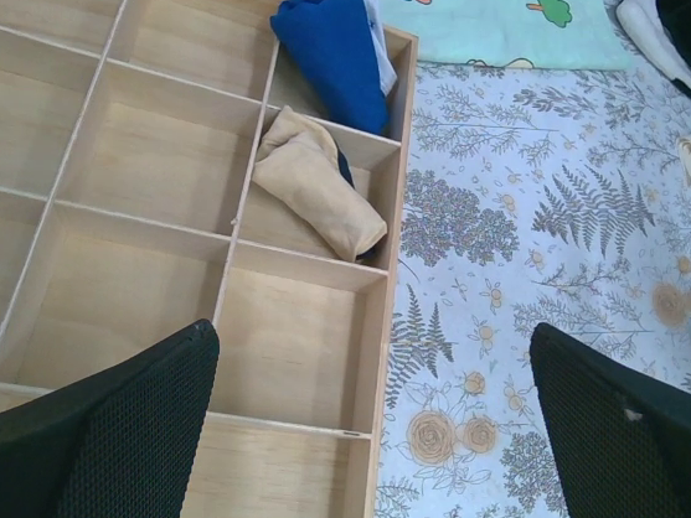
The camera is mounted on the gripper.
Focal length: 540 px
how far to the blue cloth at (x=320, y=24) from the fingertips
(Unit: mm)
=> 305
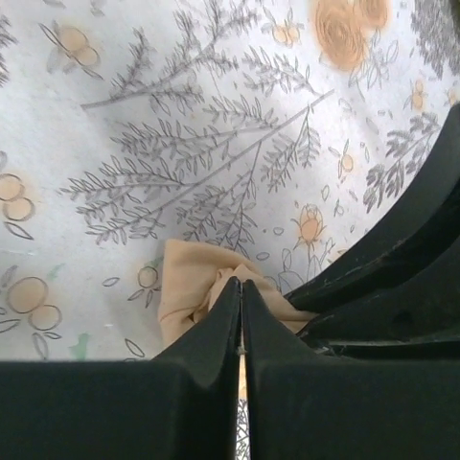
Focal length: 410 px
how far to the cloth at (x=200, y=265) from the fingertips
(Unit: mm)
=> 20
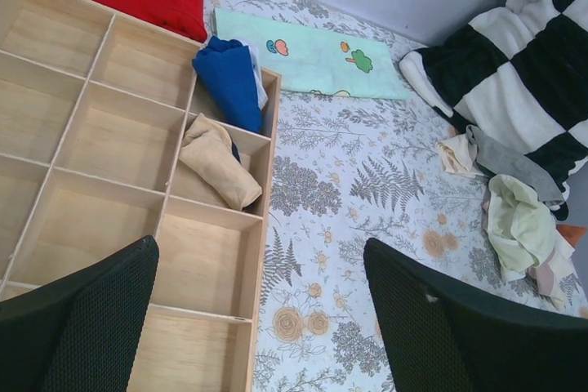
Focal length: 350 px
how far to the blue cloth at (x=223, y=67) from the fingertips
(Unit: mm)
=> 319
